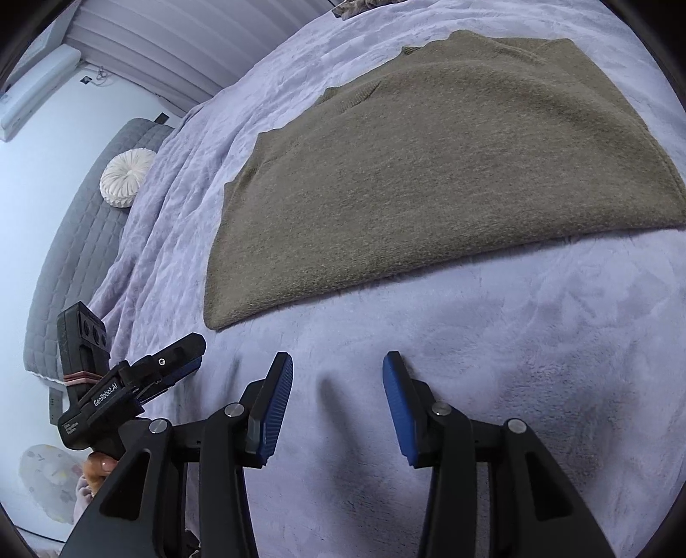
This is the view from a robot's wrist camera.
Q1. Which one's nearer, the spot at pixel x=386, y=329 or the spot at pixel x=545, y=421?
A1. the spot at pixel x=545, y=421

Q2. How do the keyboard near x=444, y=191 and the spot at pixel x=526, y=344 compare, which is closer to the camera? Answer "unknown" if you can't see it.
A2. unknown

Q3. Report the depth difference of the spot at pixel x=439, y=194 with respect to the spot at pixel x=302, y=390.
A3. -3 centimeters

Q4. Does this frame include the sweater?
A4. yes

